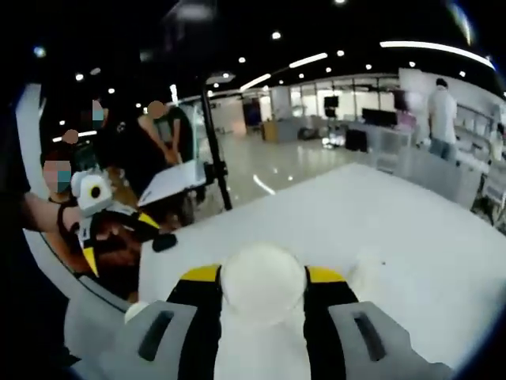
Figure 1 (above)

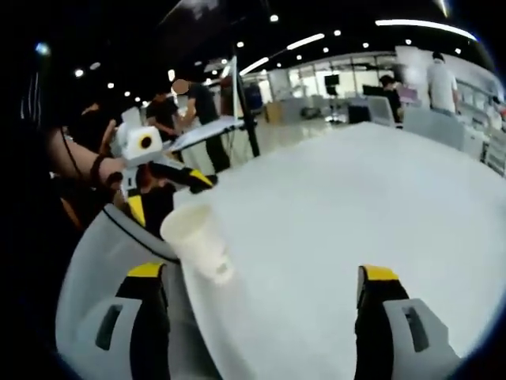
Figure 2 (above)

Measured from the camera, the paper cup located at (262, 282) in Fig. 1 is 9cm away.
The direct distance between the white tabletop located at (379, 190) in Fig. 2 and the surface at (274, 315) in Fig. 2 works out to 34cm.
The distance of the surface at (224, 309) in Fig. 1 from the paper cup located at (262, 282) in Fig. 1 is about 28cm.
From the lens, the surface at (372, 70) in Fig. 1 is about 313cm away.
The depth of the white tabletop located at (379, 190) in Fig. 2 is 32cm.
